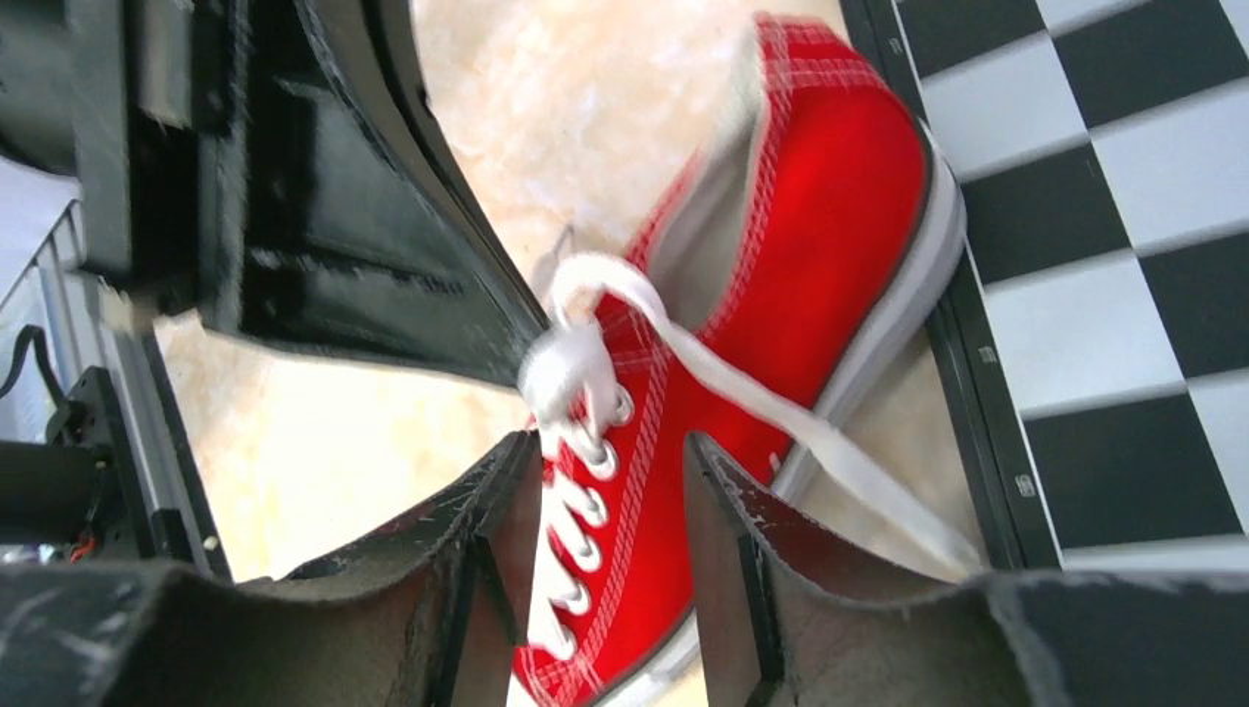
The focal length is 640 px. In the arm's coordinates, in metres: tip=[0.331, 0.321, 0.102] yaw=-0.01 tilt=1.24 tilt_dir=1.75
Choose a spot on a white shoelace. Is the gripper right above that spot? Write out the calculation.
White shoelace: at (566, 371)
Where the gripper would land: (661, 463)
Error right in the picture ≈ -0.006 m
Error up in the picture ≈ 0.017 m
Picture right, in the arm's axes = (cos(yaw), sin(yaw)) = (cos(-0.01), sin(-0.01)) = (1.000, -0.010)
Picture up, in the arm's axes = (-sin(yaw), cos(yaw)) = (0.010, 1.000)
Move = error right × picture right + error up × picture up = -0.006 × (1.000, -0.010) + 0.017 × (0.010, 1.000) = (-0.006, 0.017) m
Goal = tip + move = (0.331, 0.321) + (-0.006, 0.017) = (0.325, 0.338) m
Length of the move = √((-0.006)² + 0.017²) = 0.018 m
Lined up (within 0.02 m)? 0.018 < 0.02, so yes
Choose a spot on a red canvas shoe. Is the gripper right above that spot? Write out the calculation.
Red canvas shoe: at (791, 258)
Where the gripper would land: (661, 463)
Error right in the picture ≈ 0.042 m
Error up in the picture ≈ 0.047 m
Picture right, in the arm's axes = (cos(yaw), sin(yaw)) = (cos(-0.01), sin(-0.01)) = (1.000, -0.010)
Picture up, in the arm's axes = (-sin(yaw), cos(yaw)) = (0.010, 1.000)
Move = error right × picture right + error up × picture up = 0.042 × (1.000, -0.010) + 0.047 × (0.010, 1.000) = (0.042, 0.047) m
Goal = tip + move = (0.331, 0.321) + (0.042, 0.047) = (0.373, 0.368) m
Length of the move = √(0.042² + 0.047²) = 0.063 m
Lined up (within 0.02 m)? 0.063 ≥ 0.02, so no
